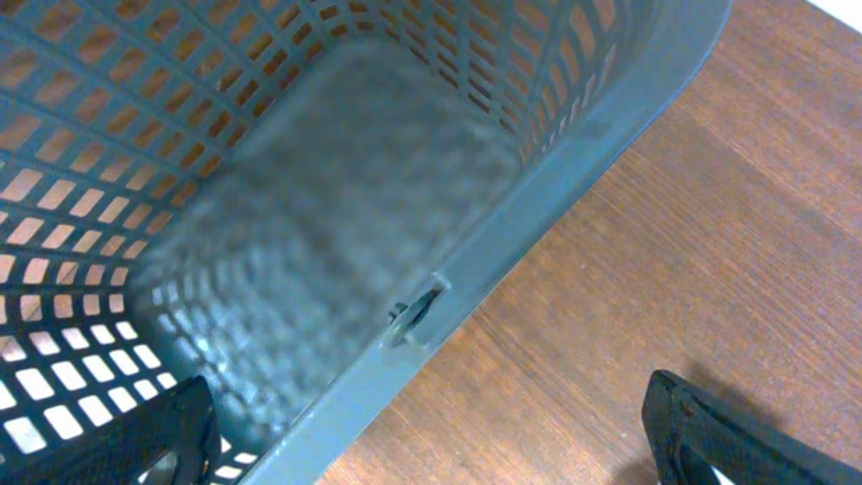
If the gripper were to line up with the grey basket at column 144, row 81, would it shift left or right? left
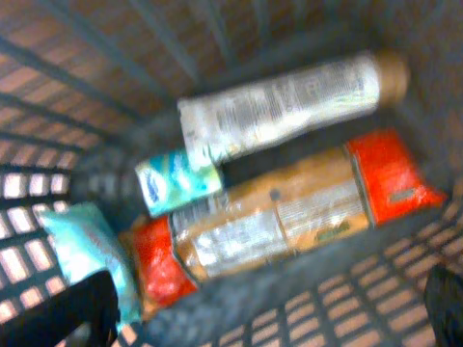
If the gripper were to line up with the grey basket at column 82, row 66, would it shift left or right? left
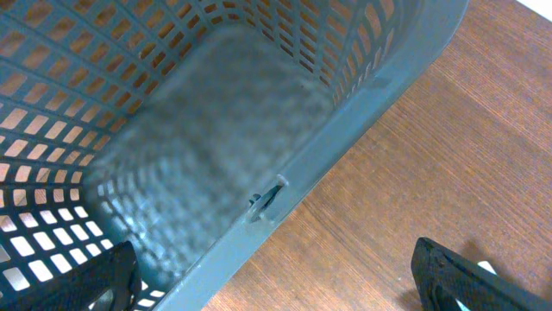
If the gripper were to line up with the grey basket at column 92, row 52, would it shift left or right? left
